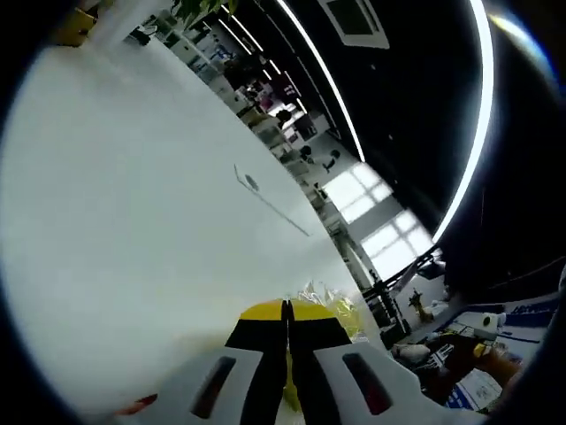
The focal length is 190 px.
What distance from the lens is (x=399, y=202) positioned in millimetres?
4781

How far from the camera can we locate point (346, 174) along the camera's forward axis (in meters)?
5.887

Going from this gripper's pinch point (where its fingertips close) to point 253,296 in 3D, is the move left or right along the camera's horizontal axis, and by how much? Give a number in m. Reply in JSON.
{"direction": "left", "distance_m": 0.029}

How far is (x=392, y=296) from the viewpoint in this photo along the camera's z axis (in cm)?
89.5

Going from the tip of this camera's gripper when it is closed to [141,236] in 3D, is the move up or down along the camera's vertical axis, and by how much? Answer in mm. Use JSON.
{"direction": "up", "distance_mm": 35}

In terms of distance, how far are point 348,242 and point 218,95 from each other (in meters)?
4.526

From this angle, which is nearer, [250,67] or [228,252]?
[228,252]

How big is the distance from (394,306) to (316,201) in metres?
4.446

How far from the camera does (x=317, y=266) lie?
0.419 metres

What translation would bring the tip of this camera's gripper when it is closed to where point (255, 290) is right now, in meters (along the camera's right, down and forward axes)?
(-0.028, 0.026, 0.047)

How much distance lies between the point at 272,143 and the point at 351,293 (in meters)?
2.497

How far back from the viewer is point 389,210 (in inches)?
189.55

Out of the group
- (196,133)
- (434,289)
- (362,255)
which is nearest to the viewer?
(196,133)

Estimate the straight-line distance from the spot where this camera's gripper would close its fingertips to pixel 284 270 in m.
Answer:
0.139

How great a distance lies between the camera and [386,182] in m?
5.176

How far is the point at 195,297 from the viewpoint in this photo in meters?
0.107

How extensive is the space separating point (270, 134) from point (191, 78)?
2.149 meters

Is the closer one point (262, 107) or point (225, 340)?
point (225, 340)

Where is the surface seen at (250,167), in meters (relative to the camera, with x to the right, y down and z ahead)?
(-0.086, -0.108, 0.436)

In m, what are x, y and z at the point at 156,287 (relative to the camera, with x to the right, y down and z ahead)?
(-0.077, 0.044, 0.085)

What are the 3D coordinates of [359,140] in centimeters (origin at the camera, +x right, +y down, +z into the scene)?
(211.1, -209.5, 485.0)

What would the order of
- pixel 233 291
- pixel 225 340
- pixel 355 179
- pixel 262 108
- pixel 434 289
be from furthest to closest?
pixel 355 179 → pixel 434 289 → pixel 262 108 → pixel 233 291 → pixel 225 340

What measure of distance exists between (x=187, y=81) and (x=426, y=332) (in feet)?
16.103

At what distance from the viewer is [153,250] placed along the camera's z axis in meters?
0.098

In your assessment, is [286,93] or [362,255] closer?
[286,93]

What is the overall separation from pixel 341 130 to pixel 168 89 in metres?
6.691

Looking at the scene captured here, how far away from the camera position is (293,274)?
10.82 inches
